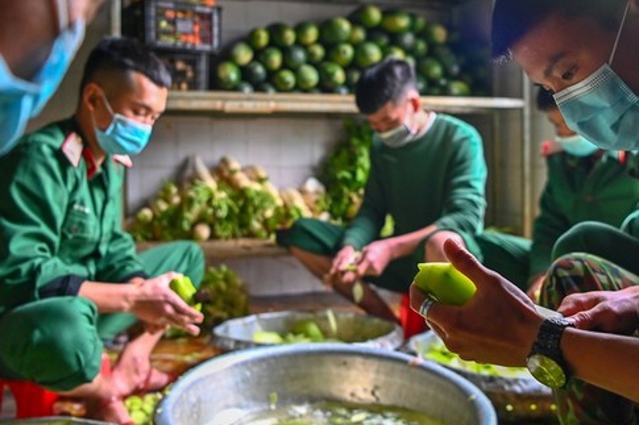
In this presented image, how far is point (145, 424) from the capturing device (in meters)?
2.46

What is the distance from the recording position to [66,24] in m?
0.76

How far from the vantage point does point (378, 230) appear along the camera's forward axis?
3.69 metres

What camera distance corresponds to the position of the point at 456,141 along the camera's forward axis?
134 inches

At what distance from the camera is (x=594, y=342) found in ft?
3.67

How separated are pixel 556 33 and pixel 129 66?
1.53 metres

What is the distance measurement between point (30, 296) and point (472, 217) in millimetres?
1917

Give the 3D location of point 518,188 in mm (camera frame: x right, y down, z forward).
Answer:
(1260, -149, 4357)

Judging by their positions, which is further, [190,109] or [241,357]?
[190,109]

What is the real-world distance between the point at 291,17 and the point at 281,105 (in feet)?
3.19

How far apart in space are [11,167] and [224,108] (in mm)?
1937

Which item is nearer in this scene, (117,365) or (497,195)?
(117,365)

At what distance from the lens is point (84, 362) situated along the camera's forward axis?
6.92 feet

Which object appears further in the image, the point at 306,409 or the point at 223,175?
the point at 223,175

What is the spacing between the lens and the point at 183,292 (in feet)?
7.71

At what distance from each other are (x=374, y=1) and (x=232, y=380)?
3.37 meters

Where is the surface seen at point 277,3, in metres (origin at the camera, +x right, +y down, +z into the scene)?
(-0.29, -1.43, 4.75)

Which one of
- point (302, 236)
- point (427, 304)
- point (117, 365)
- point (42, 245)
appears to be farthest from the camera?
point (302, 236)

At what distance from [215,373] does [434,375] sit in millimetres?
663

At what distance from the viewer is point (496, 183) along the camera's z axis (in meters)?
4.65

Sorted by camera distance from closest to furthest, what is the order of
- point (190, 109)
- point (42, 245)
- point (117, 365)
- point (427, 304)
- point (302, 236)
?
point (427, 304) < point (42, 245) < point (117, 365) < point (302, 236) < point (190, 109)

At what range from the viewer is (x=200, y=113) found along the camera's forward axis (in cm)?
470

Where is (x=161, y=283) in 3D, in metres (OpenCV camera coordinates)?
(-0.49, 0.22, 2.27)
